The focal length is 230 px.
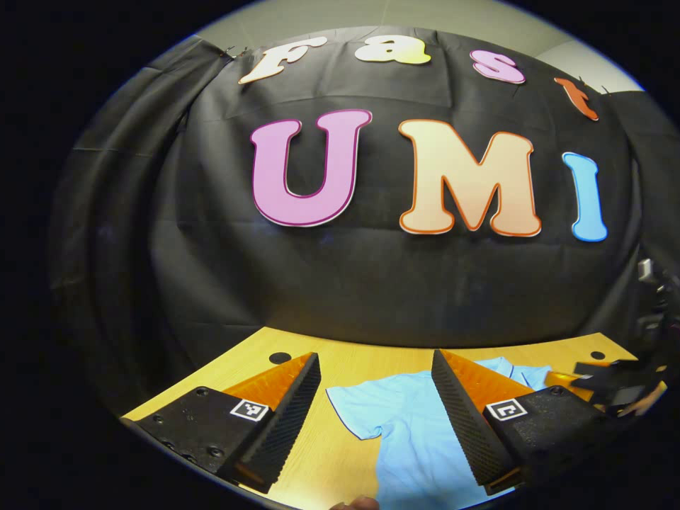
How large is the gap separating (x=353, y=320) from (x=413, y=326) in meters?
0.140

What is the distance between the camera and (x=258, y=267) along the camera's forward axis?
1.801 ft

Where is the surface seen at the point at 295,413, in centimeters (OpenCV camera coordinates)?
(-2.7, 8.9, 8.6)

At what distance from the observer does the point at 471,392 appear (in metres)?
0.075

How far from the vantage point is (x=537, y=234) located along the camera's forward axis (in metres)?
0.359

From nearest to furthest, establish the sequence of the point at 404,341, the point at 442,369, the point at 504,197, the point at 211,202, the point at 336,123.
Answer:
1. the point at 442,369
2. the point at 504,197
3. the point at 336,123
4. the point at 404,341
5. the point at 211,202

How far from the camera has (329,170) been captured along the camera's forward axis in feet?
1.492

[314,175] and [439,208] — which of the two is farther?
[314,175]

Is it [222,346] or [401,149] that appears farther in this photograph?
[222,346]

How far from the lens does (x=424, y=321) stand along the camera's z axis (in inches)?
18.32

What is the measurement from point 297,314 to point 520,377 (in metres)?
0.537

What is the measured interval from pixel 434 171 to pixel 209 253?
62.5 centimetres

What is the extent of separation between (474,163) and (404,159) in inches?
6.15

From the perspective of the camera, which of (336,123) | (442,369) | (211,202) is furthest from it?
(211,202)

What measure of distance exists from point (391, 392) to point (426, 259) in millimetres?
307

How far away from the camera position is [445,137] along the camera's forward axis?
39.9 cm

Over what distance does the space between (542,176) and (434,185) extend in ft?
0.967

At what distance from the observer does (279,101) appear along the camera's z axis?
49.9cm

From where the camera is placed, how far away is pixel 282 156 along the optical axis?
0.489 meters

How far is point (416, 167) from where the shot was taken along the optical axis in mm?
418

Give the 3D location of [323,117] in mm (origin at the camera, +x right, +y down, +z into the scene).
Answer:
(-54, -359, 437)

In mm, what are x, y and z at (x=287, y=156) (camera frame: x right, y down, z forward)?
(-135, -264, 488)
